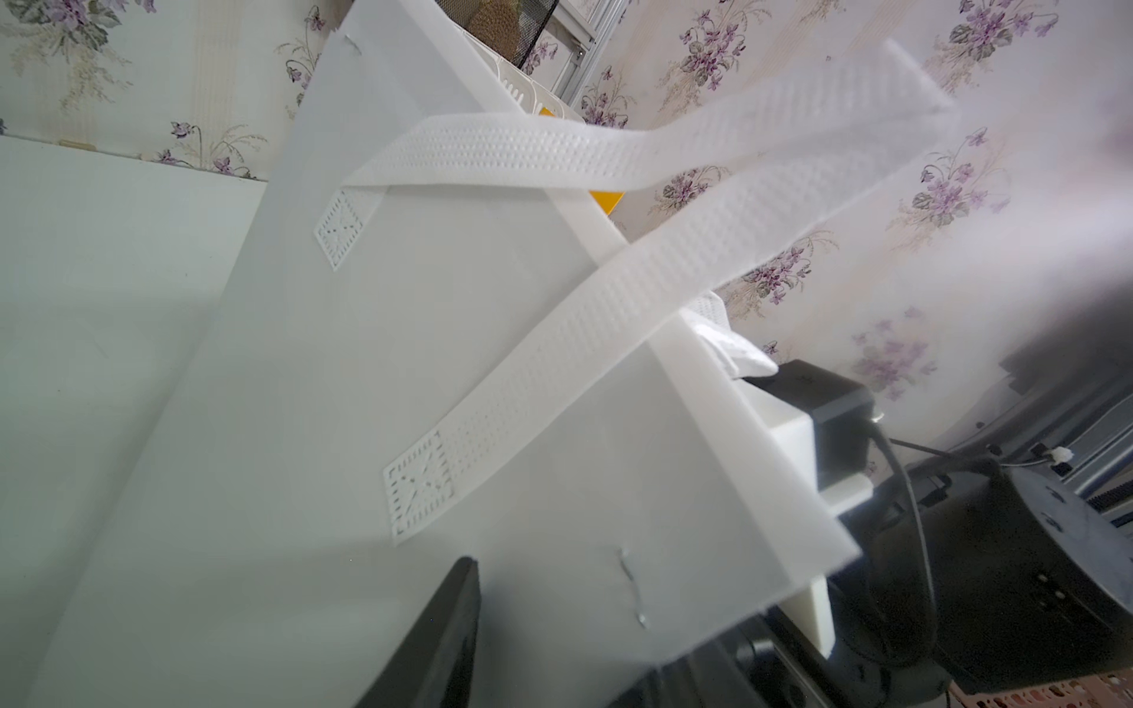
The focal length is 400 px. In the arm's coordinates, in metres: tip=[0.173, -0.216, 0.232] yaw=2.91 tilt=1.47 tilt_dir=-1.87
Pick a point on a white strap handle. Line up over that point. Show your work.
White strap handle: pixel (832, 126)
Spot straight below the gripper: (560, 573)
Error right in the image: about -0.008 m (as if seen from straight overhead; perspective puts the point's pixel right of the landing spot)
Error up in the image: about 0.029 m
Image right, in the arm's axes = (cos(yaw), sin(yaw)) = (cos(2.91), sin(2.91)) = (-0.973, 0.230)
Image up, in the arm's axes = (-sin(yaw), cos(yaw)) = (-0.230, -0.973)
Move = error right * image right + error up * image up = -0.008 * (-0.973, 0.230) + 0.029 * (-0.230, -0.973) = (0.001, -0.030) m
New position = tip + move = (0.173, -0.216) + (0.001, -0.030) = (0.174, -0.246) m
Length of the move = sqrt(0.001^2 + (-0.030)^2) = 0.030 m
Lined up before moving (within 0.02 m)? 0.030 >= 0.02, so no
